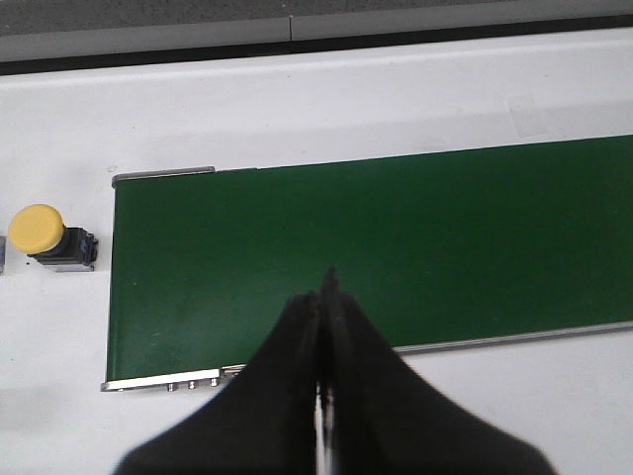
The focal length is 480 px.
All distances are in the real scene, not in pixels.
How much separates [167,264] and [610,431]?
1.203ft

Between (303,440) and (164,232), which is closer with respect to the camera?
(303,440)

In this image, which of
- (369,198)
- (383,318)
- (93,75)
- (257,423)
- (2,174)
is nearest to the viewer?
(257,423)

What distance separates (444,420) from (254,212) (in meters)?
0.317

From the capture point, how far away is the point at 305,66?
0.506 m

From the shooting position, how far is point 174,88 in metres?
0.490

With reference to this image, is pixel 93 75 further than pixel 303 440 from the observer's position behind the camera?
Yes

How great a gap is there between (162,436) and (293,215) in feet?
1.027

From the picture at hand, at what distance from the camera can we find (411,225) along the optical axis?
0.371 metres

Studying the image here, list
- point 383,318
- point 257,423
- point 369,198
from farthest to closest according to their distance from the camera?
1. point 369,198
2. point 383,318
3. point 257,423

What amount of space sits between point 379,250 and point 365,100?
193 mm

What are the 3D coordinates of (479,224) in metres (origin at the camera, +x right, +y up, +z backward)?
(0.124, -0.007, -0.373)

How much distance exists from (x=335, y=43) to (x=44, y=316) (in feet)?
1.247

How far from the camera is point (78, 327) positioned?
0.402 metres

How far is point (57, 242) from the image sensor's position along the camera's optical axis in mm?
359

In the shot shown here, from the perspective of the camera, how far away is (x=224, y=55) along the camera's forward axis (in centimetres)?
50.7

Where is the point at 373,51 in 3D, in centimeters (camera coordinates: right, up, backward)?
(5.9, 17.3, -51.6)

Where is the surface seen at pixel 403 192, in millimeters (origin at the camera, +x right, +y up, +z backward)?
(67, 18, -381)

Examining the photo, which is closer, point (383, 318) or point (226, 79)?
point (383, 318)

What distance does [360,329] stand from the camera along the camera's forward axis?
0.303 ft

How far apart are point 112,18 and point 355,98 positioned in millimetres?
235

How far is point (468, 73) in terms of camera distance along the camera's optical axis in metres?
0.508

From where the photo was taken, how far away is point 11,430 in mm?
371
